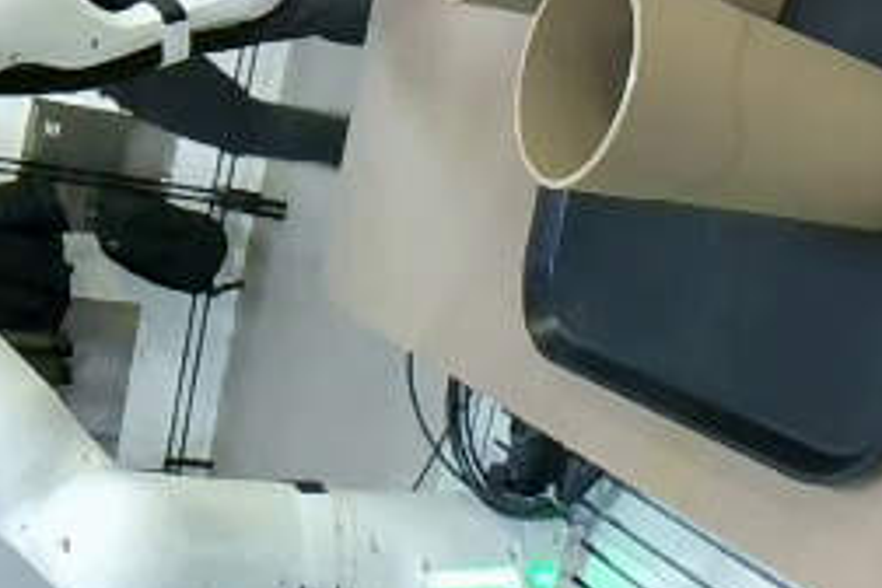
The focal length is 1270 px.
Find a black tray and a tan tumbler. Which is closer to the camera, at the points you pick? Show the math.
Black tray: at (778, 337), depth ≈ 57.1 cm
Tan tumbler: at (663, 92), depth ≈ 41.3 cm
Depths: 41.3 < 57.1
Answer: tan tumbler
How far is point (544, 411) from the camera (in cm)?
76.3
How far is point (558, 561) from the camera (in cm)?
99.1
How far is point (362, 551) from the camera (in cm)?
98.0
